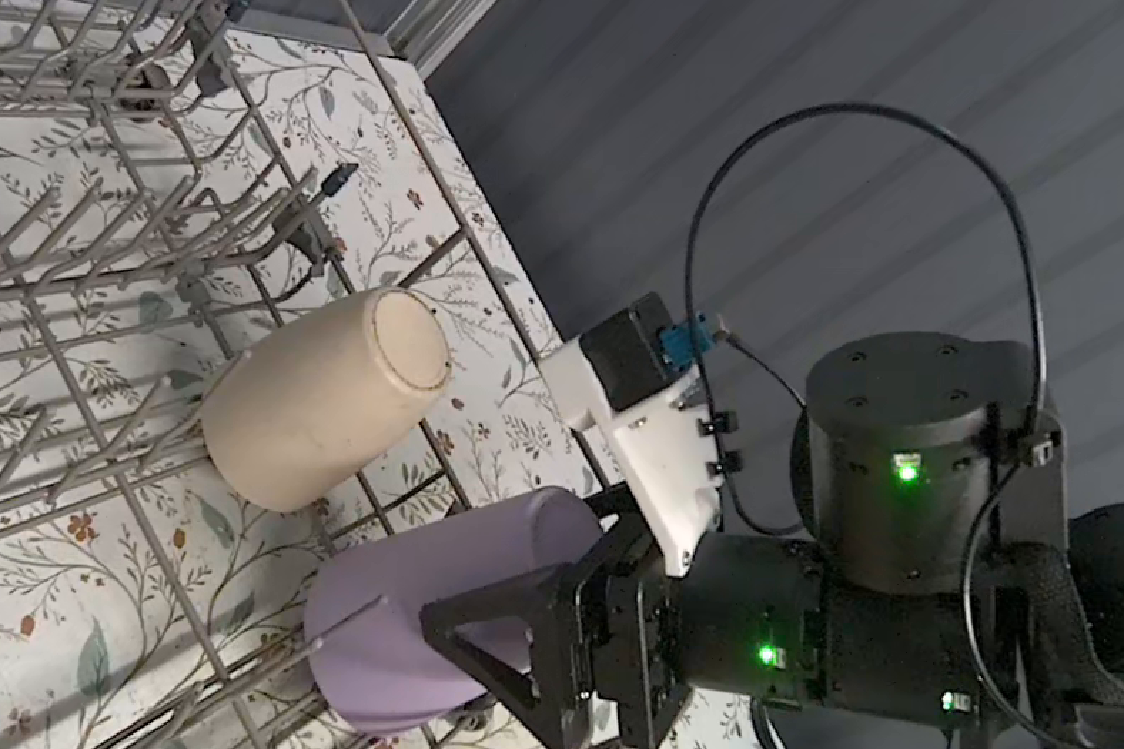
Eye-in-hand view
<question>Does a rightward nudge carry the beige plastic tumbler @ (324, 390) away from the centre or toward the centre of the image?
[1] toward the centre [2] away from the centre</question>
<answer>1</answer>
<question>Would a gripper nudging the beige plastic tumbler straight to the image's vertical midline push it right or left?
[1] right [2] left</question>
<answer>1</answer>
